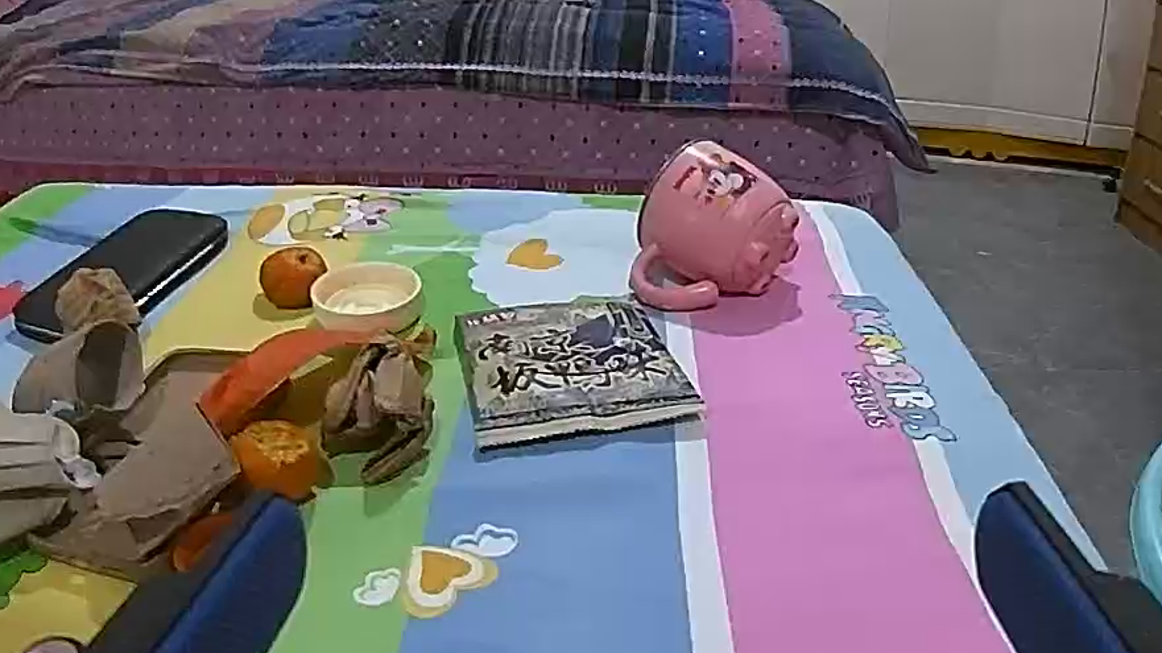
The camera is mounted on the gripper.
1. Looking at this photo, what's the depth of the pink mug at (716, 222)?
44.5 cm
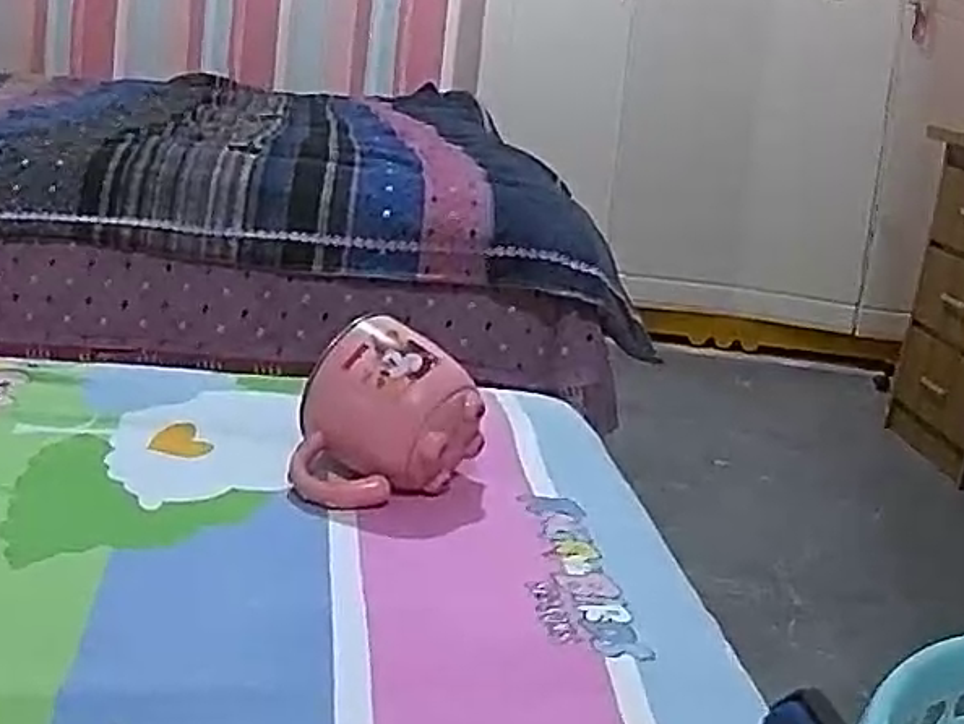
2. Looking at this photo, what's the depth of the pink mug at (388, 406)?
48.1 cm
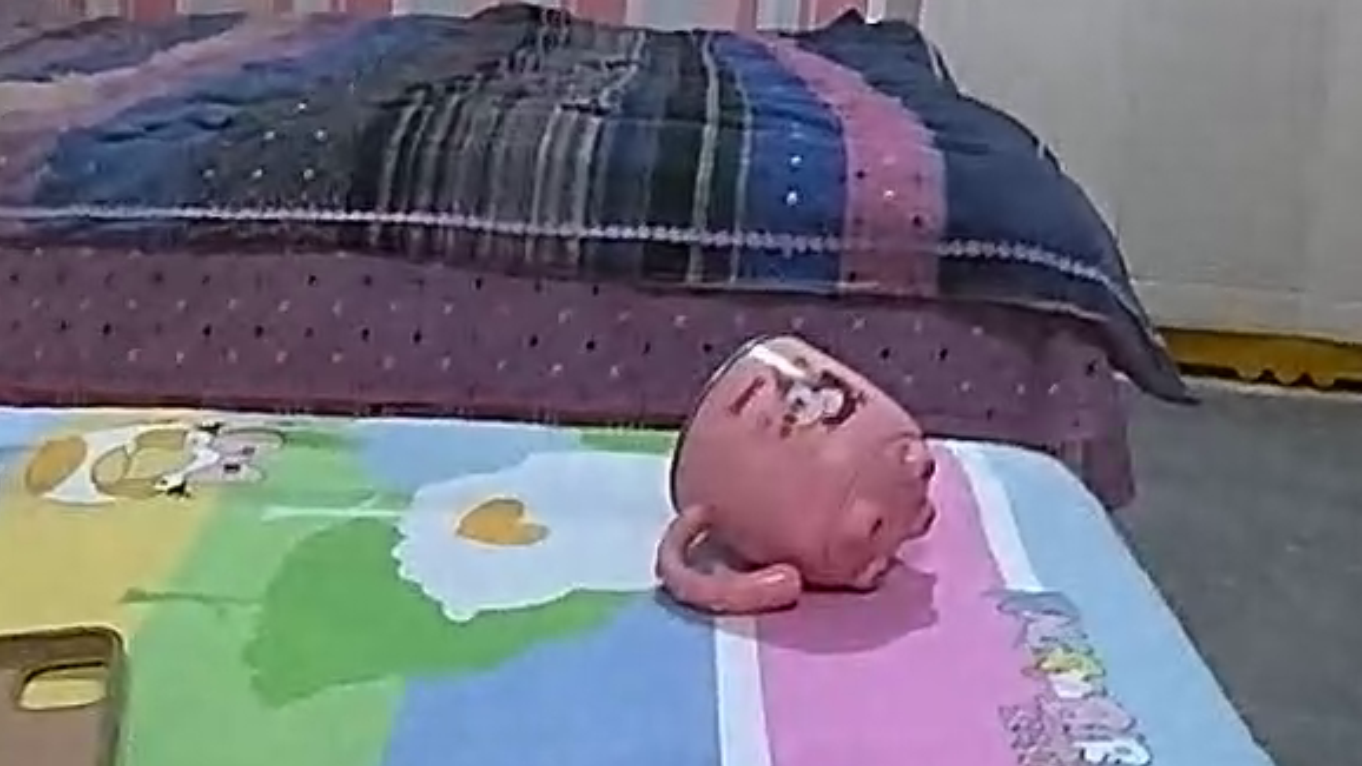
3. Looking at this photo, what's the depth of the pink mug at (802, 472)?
48.9 cm
